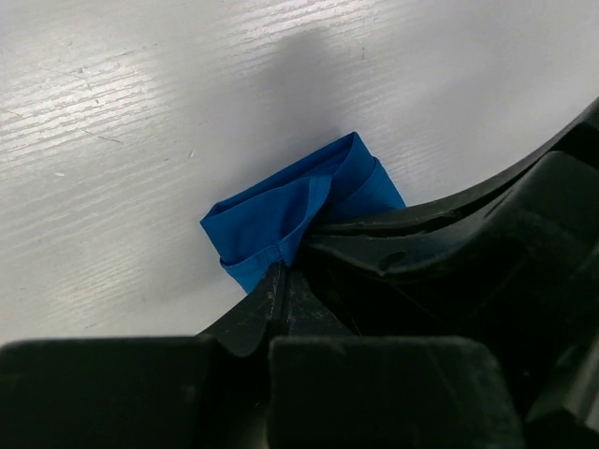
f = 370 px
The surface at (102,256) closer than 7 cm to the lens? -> no
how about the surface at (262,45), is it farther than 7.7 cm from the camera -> yes
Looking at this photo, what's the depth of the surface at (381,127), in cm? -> 17.3
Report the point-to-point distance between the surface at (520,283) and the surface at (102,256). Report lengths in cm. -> 16.0
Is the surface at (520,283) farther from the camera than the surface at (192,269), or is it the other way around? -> surface at (192,269)
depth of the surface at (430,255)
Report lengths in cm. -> 8.1
